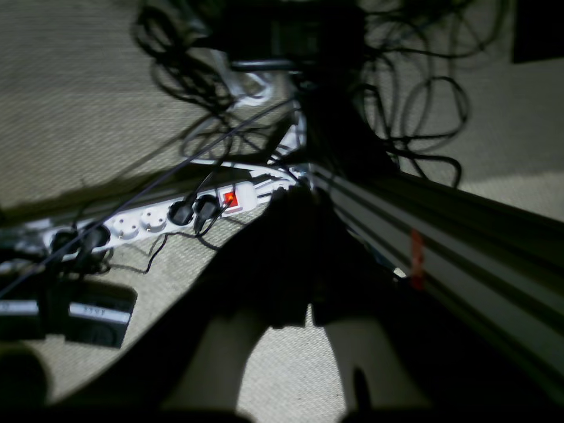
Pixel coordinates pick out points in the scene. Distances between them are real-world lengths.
1. Now find how far the spot at pixel <6, 53> is from the spot at pixel <145, 134>.
approx. 17.9 cm
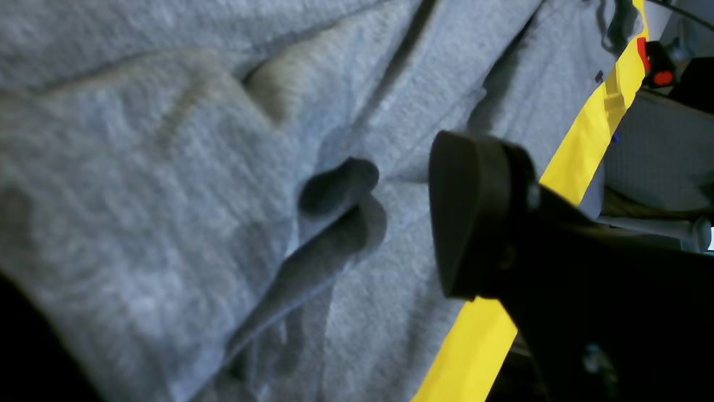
2. Now find how far the spot at pixel <686, 185> is from the spot at pixel <120, 99>.
approx. 158.4 cm
